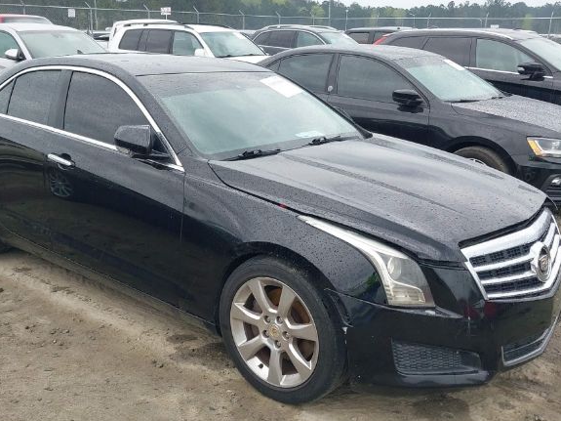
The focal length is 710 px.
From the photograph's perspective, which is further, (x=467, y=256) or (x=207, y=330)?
(x=207, y=330)

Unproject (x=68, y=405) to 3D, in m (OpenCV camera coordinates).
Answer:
(-1.09, 1.00, 3.57)

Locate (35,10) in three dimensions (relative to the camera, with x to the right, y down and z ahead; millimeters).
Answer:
(-11363, -9279, 32585)

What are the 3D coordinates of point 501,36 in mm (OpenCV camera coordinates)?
(3030, -2378, 9877)

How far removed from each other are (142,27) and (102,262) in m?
10.1

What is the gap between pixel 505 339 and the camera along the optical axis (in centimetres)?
333

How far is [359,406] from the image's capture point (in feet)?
12.0

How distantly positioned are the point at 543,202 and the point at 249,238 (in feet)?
5.70

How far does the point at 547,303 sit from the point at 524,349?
10.1 inches

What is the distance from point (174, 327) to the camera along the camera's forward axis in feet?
14.8

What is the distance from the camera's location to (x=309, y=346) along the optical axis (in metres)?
3.50

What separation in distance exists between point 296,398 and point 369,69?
513 centimetres

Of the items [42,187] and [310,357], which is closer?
[310,357]

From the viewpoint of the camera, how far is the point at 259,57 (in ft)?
43.9

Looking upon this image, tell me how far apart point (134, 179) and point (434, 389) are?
6.66ft

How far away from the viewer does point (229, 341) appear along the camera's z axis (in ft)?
12.3

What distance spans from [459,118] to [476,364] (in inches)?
171

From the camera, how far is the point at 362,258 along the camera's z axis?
128 inches

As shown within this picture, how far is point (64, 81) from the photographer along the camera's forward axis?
4.75 m

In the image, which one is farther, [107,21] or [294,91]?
[107,21]

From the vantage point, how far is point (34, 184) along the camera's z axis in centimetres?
475

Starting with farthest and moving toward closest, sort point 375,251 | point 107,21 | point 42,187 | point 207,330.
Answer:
point 107,21 → point 42,187 → point 207,330 → point 375,251

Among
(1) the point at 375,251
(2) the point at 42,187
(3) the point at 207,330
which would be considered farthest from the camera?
(2) the point at 42,187
